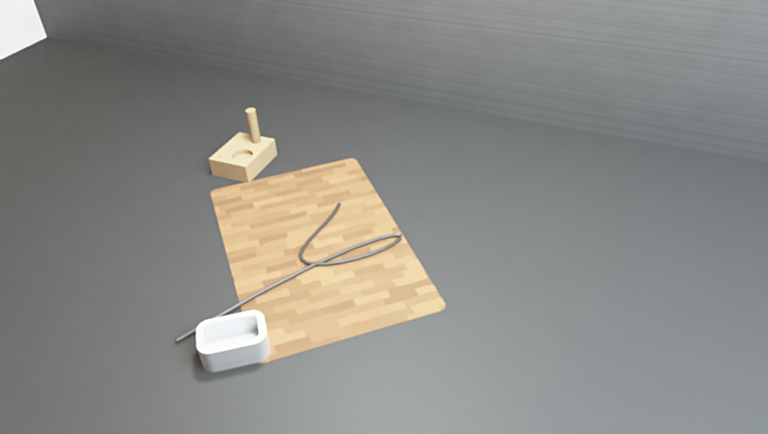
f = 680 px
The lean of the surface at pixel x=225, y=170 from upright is 0°.
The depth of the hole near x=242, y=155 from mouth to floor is 9 mm.
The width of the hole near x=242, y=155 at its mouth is 36 mm.
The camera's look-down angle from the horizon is 37°.
